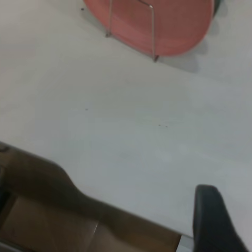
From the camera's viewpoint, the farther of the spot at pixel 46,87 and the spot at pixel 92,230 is the spot at pixel 92,230.
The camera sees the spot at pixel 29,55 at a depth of forty-eight centimetres.
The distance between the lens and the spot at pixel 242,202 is forty centimetres.
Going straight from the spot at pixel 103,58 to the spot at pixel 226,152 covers twenty-two centimetres.
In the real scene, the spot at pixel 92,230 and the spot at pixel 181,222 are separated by eighty-five centimetres, point to point.
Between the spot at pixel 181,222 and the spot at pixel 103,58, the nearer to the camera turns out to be the spot at pixel 181,222.
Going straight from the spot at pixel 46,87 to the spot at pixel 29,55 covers six centimetres.
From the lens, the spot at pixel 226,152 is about forty-three centimetres away.
